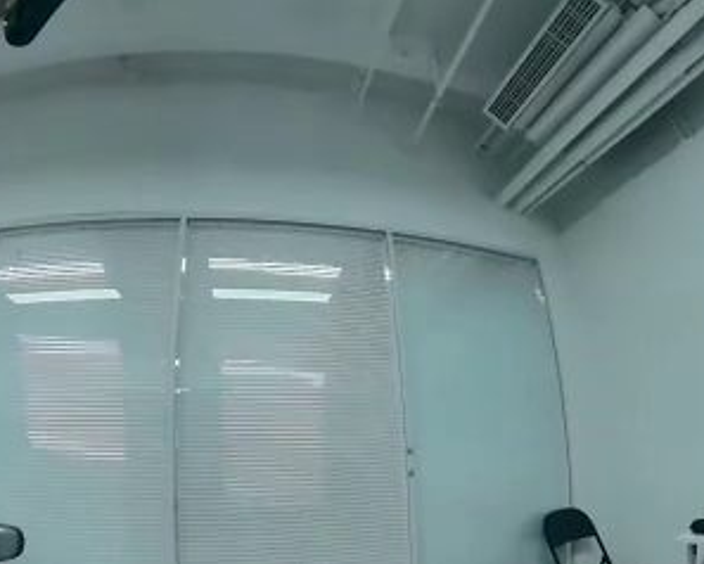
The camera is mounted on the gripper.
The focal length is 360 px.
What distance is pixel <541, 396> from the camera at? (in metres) 2.034
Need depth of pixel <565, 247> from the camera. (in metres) 2.607
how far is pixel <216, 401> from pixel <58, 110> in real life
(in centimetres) 232.4
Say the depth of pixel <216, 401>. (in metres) 1.473
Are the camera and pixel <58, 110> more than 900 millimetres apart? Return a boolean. True
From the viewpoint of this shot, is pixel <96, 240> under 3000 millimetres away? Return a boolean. True
